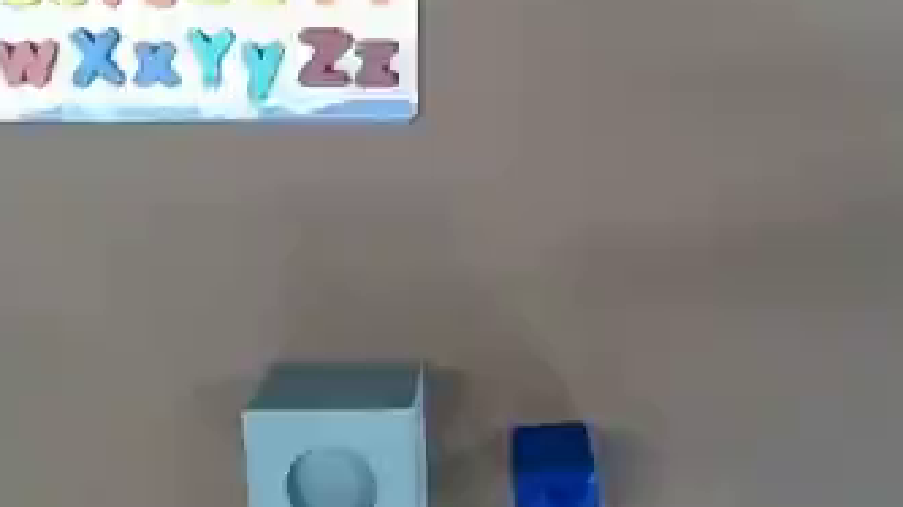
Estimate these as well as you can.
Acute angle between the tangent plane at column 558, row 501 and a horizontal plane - 49°
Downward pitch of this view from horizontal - 78°
